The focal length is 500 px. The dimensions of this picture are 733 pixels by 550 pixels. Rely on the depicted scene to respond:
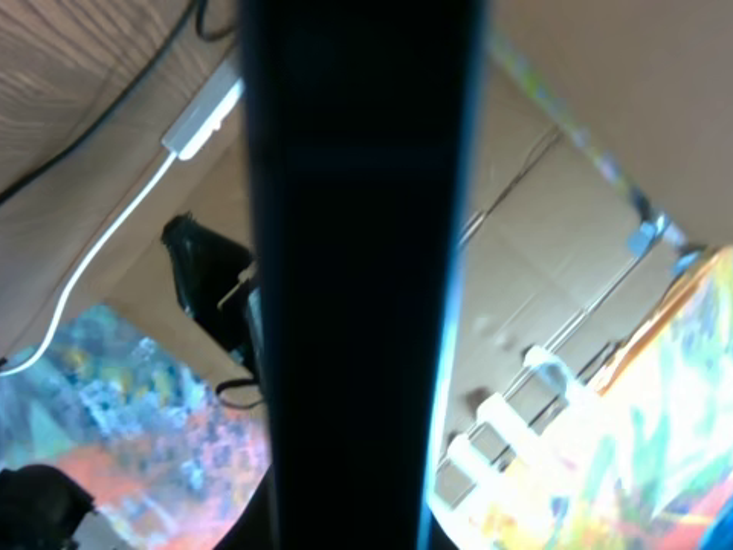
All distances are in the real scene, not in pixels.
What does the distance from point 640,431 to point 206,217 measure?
41.35 inches

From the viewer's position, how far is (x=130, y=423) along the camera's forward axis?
0.995 metres

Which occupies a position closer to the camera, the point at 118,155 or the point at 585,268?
the point at 118,155

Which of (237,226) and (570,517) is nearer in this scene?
(237,226)

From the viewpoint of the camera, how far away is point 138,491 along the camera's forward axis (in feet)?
3.363

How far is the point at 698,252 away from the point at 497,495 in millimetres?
677

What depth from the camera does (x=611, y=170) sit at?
0.993 m

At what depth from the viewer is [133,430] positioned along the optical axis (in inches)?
39.32

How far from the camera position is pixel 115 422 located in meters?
0.990

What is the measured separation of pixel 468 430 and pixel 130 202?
0.835 m

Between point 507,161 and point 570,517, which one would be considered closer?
point 507,161

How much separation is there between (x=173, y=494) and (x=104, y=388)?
0.894ft

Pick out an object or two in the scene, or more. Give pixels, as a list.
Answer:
- blurred dark band [362, 275]

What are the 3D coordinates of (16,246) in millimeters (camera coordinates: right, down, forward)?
(-264, -21, 361)

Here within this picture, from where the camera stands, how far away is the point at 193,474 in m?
1.036

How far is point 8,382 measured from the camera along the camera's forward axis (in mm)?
939

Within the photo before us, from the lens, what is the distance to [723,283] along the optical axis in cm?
107.4

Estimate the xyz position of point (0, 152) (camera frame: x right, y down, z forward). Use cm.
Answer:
(-19.5, -6.5, 25.4)
